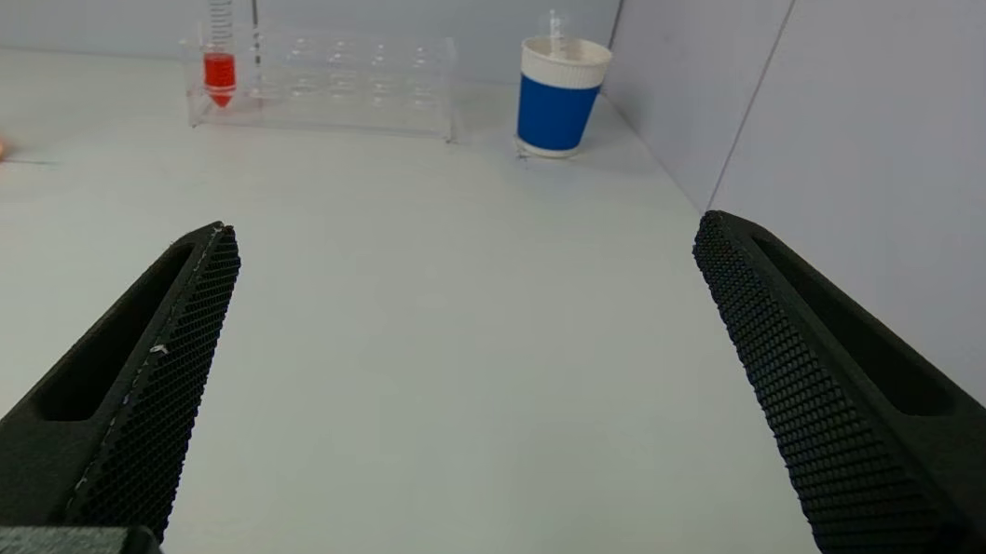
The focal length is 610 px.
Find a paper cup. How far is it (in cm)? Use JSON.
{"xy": [562, 77], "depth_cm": 49.6}
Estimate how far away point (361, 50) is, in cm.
67.9
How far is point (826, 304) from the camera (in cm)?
9.6
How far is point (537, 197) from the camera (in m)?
0.486
